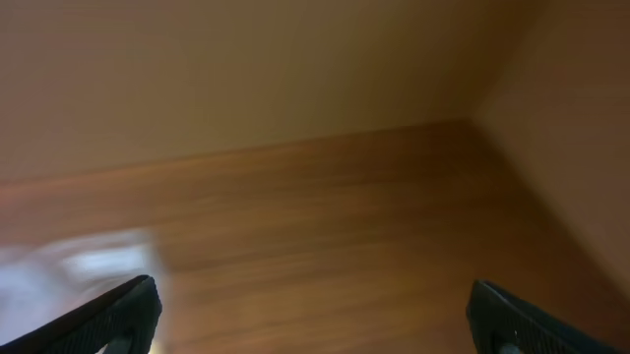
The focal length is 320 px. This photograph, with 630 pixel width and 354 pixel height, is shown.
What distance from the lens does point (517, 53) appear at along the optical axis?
23.50 inches

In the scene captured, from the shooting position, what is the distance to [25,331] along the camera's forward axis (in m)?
0.404

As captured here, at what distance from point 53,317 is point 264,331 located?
0.278 metres

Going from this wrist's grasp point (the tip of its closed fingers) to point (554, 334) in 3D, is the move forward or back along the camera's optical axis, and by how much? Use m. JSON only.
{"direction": "back", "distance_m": 0.033}

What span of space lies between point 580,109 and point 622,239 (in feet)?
0.702

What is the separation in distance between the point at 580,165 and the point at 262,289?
1.840 ft

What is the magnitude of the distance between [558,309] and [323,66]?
1.717 ft

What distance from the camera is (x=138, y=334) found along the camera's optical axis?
0.084 metres

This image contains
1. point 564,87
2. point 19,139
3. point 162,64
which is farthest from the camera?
point 564,87

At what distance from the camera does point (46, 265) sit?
18.05 inches

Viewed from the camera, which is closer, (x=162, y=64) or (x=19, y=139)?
(x=162, y=64)

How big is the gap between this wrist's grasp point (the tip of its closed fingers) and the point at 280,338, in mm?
374

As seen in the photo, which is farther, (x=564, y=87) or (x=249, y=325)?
(x=564, y=87)

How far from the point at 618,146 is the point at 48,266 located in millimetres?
864

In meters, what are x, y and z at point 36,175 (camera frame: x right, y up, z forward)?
(-0.480, 0.000, 0.551)

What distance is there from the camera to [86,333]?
6.5 centimetres

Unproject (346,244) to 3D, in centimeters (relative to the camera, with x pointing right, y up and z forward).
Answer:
(5.5, -11.1, 51.5)

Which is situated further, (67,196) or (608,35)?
(67,196)

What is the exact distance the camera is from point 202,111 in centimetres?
54.5

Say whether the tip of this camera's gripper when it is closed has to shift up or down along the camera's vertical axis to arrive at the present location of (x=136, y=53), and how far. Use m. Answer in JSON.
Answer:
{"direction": "up", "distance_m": 0.205}

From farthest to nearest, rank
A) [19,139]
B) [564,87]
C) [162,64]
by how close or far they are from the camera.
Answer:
1. [564,87]
2. [19,139]
3. [162,64]

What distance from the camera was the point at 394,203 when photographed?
57.6cm

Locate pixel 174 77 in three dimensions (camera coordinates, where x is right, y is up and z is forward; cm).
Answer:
(-20.9, 15.0, 48.4)

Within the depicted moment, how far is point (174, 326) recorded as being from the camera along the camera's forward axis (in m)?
0.420

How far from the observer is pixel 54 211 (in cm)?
51.7

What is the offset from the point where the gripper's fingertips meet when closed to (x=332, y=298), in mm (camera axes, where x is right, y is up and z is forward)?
(29, -142, 364)

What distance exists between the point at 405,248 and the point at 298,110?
310 millimetres
